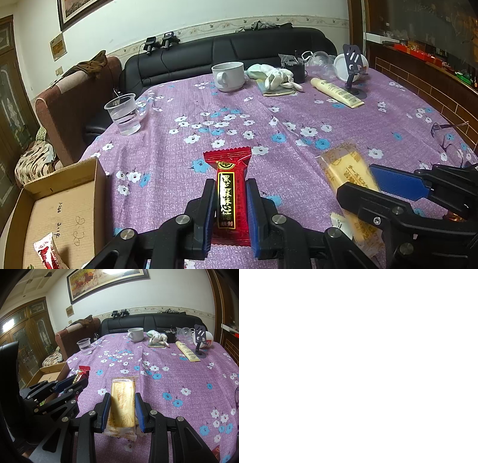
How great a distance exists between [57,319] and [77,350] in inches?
82.60

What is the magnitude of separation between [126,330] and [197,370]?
1332 millimetres

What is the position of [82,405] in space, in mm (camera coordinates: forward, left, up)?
(201, 97, -85)

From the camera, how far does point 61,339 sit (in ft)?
3.417

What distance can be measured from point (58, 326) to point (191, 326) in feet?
11.652

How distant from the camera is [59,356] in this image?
1.750m

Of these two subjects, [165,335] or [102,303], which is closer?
[165,335]

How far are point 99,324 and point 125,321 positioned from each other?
2.098 ft

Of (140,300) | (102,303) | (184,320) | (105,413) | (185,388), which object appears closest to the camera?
(105,413)

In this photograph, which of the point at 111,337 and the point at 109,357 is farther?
the point at 111,337

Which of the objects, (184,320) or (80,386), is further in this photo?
(184,320)

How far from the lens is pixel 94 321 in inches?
60.58

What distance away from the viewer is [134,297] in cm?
121.8

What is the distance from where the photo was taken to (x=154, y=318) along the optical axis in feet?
3.828

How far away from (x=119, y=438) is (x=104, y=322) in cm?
173.9

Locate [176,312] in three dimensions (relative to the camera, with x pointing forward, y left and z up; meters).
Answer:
(1.059, -0.876, 0.961)

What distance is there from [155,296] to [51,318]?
325.9 centimetres

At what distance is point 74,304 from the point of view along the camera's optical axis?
5.342ft

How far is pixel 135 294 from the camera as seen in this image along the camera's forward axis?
1.173 metres

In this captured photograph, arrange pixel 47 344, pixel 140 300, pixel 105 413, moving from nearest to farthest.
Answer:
1. pixel 105 413
2. pixel 140 300
3. pixel 47 344

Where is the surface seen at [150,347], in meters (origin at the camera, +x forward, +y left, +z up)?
(0.386, -0.125, 0.106)

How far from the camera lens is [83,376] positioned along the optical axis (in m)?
0.162

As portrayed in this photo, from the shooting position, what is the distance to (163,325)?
1.137 meters
